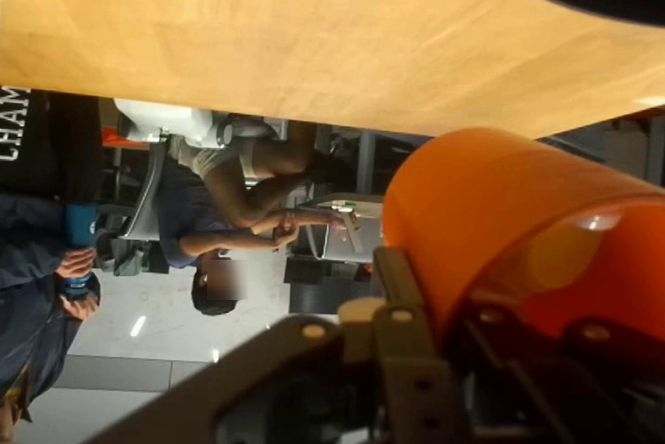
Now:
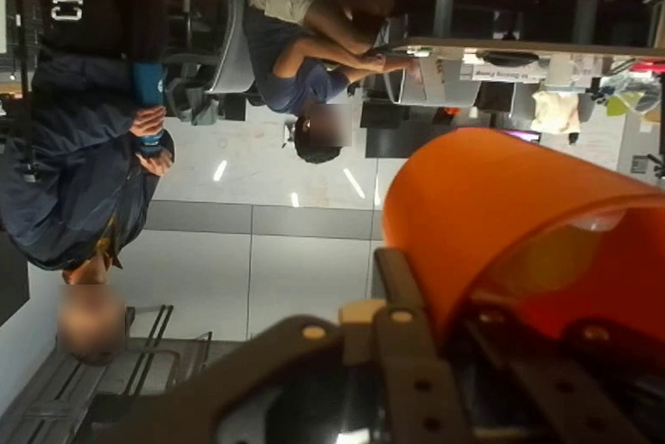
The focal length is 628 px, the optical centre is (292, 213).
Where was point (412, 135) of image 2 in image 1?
[335, 290]
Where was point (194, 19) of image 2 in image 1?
[123, 173]
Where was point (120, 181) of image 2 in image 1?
[39, 324]
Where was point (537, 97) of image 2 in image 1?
hidden
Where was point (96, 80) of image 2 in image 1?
[23, 219]
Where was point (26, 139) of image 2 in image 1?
out of view
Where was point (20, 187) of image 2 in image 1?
out of view
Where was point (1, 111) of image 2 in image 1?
out of view
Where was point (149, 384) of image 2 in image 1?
out of view
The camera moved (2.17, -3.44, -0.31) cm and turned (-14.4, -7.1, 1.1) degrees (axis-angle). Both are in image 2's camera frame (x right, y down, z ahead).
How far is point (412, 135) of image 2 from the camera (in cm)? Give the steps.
In image 1: (335, 290)
Lens distortion: small
Without the rotation = (335, 290) rotated by (14.4, 7.1, -1.1) degrees = (415, 129)
Parallax in y = 129 − 135 = -6 px, too small to triangulate
Estimated depth ≈ 491.7 cm
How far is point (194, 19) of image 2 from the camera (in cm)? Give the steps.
In image 1: (123, 173)
Lens distortion: small
Without the rotation = (123, 173) rotated by (14.4, 7.1, -1.1) degrees = (196, 14)
Parallax in y = 14 − 19 = -5 px, too small to triangulate
Estimated depth ≈ 436.6 cm
